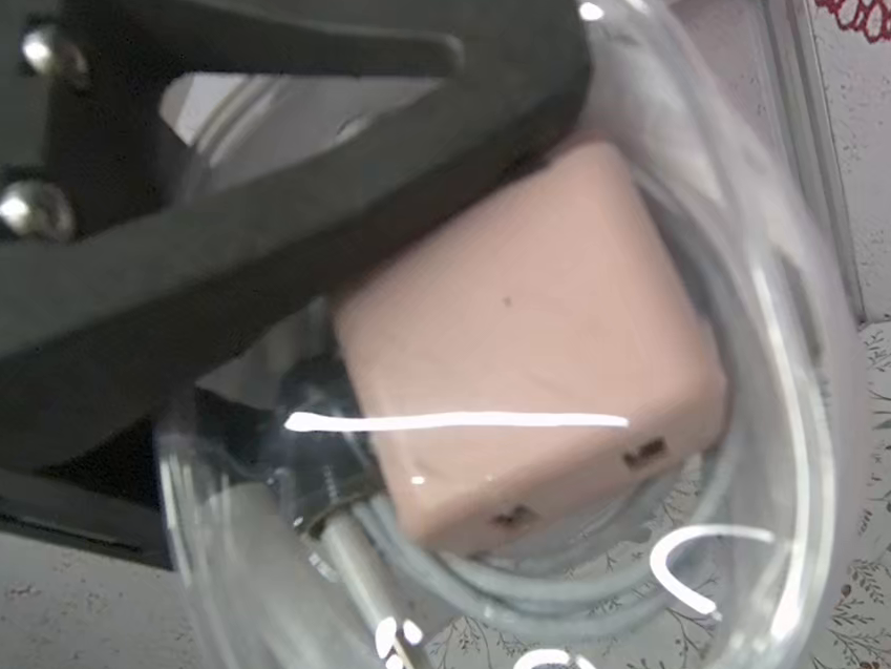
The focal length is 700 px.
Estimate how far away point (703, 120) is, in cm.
8.3
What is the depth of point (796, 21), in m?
0.66
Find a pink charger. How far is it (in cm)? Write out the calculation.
Position in the image: (528, 340)
Endpoints: (371, 432), (680, 278)
Size in pixels = sqrt((680 - 371)^2 + (432 - 278)^2) = 345 px
Physical size: about 3.8 cm
Depth = focal length * physical size / size in pixels = 700 * 3.8 / 345 = 7.7 cm
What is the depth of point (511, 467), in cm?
7.5
